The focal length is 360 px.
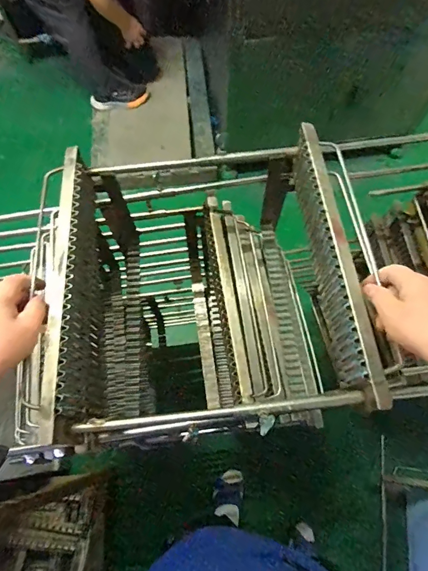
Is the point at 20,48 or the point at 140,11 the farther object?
the point at 20,48

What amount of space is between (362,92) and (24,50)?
2078mm

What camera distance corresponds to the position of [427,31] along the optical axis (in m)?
1.34

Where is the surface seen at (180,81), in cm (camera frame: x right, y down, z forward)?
(-18.3, -110.0, 200.1)

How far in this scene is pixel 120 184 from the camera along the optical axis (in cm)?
60.1

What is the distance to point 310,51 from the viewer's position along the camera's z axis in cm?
132.2

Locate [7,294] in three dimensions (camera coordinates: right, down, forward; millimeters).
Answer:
(-245, 11, 420)

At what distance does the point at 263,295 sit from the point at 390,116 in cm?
125.7

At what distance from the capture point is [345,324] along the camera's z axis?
454mm

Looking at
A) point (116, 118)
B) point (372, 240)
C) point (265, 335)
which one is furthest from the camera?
point (116, 118)

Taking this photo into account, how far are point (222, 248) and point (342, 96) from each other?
117.1 cm

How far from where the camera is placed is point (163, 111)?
205.2cm

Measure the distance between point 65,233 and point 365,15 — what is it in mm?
1348

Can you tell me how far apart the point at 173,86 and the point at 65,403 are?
6.608ft

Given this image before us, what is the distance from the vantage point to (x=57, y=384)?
0.40 metres

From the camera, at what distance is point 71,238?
48.6 centimetres

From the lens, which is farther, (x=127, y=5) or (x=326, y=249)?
(x=127, y=5)

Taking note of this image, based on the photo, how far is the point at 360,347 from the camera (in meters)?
0.43

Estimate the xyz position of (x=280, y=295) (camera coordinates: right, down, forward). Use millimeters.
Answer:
(131, 21, 714)

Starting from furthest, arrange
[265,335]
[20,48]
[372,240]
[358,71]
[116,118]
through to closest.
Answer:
1. [20,48]
2. [116,118]
3. [358,71]
4. [372,240]
5. [265,335]

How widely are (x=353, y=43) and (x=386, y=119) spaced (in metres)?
0.34

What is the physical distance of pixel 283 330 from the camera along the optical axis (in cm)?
67.7

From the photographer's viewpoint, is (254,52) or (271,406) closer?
(271,406)
